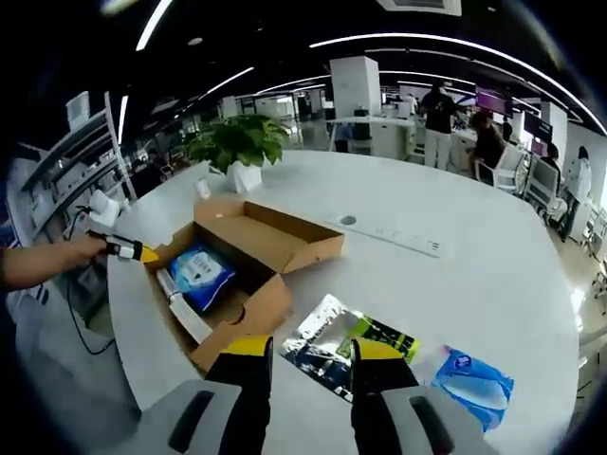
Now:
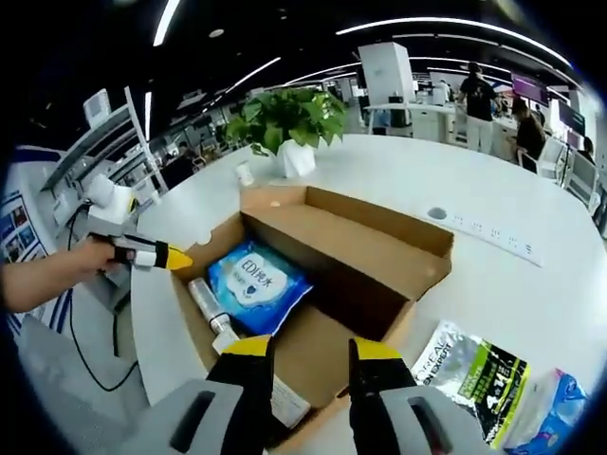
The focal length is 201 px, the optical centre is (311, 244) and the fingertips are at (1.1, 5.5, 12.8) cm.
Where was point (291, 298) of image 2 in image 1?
[221, 280]
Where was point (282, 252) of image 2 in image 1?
[220, 251]
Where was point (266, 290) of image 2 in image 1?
[207, 276]
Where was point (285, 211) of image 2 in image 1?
[225, 221]
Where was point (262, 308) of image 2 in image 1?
[203, 287]
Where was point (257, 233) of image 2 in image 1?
[204, 237]
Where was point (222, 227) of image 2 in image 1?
[180, 232]
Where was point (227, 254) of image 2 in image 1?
[183, 252]
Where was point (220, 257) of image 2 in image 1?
[178, 254]
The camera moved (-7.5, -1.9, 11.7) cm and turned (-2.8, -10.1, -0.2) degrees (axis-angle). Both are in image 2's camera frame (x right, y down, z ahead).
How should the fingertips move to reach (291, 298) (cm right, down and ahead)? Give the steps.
Same point in image 1: (221, 280)
Lens distortion: too large to triangulate
Estimated depth ≈ 23.5 cm
Right of the camera ≈ -2.3 cm
Down from the camera ≈ 6.5 cm
From the fingertips = (right, down, depth) - fingertips = (-2.3, 6.5, 23.5) - (1.1, 5.5, 12.8) = (-3.4, 1.0, 10.7) cm
Would closing now pinch that exact spot? no
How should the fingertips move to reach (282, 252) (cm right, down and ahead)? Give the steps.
Same point in image 1: (220, 251)
Lens distortion: too large to triangulate
Estimated depth ≈ 27.8 cm
Right of the camera = (x - centre x) * depth / focal length = (282 - 311) * 27.8 / 201 = -4.0 cm
Down from the camera = (y - centre y) * depth / focal length = (252 - 244) * 27.8 / 201 = 1.1 cm
From the fingertips = (right, down, depth) - fingertips = (-4.0, 1.1, 27.8) - (1.1, 5.5, 12.8) = (-5.1, -4.4, 15.0) cm
Would closing now pinch that exact spot? no
